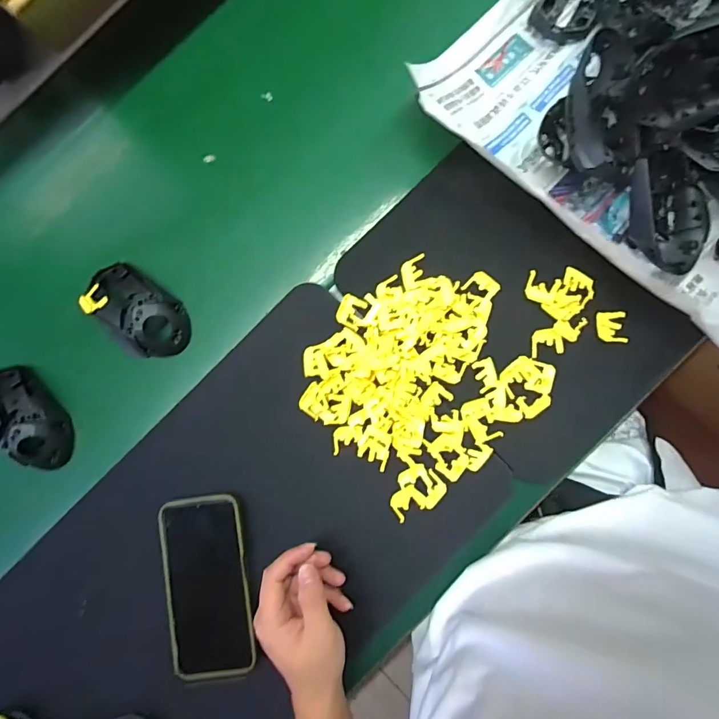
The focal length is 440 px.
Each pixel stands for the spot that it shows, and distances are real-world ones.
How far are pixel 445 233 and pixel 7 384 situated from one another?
46.6 centimetres

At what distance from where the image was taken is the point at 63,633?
0.43 metres

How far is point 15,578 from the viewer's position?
0.43 meters

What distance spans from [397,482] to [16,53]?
23.92 inches

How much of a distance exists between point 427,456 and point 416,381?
0.241 feet

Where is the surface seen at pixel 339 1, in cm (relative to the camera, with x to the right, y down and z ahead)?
(-2.4, -43.0, 52.3)

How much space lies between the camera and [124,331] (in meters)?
0.43

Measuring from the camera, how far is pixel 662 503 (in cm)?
37.8

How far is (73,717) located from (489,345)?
0.54 metres

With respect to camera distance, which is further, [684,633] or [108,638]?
[108,638]

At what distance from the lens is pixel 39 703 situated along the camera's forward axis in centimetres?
42.5

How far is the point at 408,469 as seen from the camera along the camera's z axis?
422 mm

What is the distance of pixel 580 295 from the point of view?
0.42 meters

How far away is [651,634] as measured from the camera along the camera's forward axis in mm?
239

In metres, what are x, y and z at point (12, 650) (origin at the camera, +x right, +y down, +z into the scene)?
(-0.345, 0.289, 0.433)

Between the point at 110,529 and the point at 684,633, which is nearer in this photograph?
the point at 684,633

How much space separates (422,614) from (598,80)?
20.56 inches

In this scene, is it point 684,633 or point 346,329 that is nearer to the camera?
point 684,633

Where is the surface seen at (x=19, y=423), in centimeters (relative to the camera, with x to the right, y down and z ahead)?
(-33.5, 6.3, 42.9)

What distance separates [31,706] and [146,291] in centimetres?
41.8

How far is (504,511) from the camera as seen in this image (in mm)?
424
